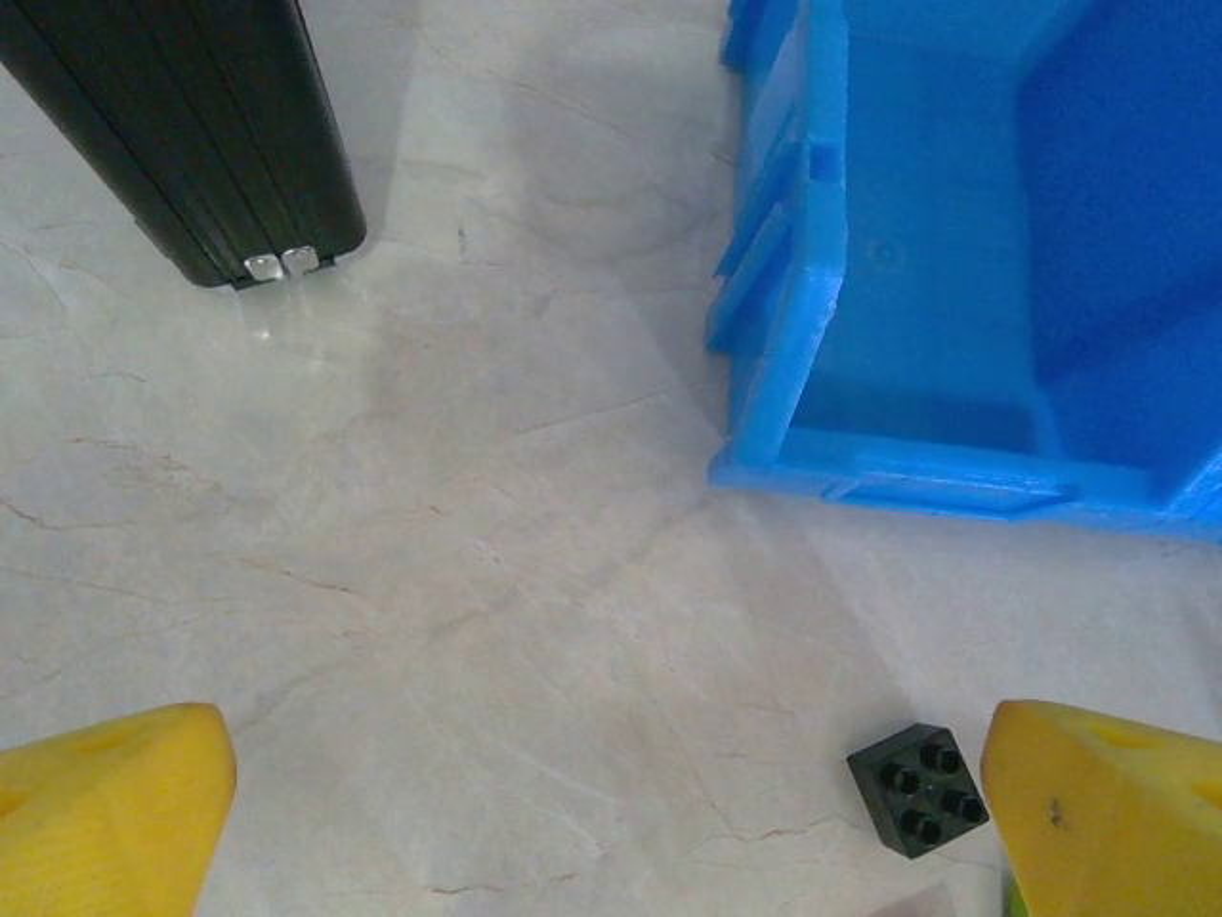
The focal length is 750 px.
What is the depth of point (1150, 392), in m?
0.246
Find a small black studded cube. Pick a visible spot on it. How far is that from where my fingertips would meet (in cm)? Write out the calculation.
Where the fingertips would meet: at (606, 744), depth ≈ 9.3 cm
Small black studded cube: at (913, 782), depth ≈ 24.5 cm
Ahead = object depth − fingertip depth = 24.5 − 9.3 = 15.2 cm
Right of the fingertips ≈ 10.3 cm
Down from the fingertips ≈ 7.1 cm
Total distance = √(ahead² + right² + down²) = √(15.2² + 10.3² + 7.1²) = 19.7 cm
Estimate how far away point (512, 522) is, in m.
0.269
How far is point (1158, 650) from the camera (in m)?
0.285
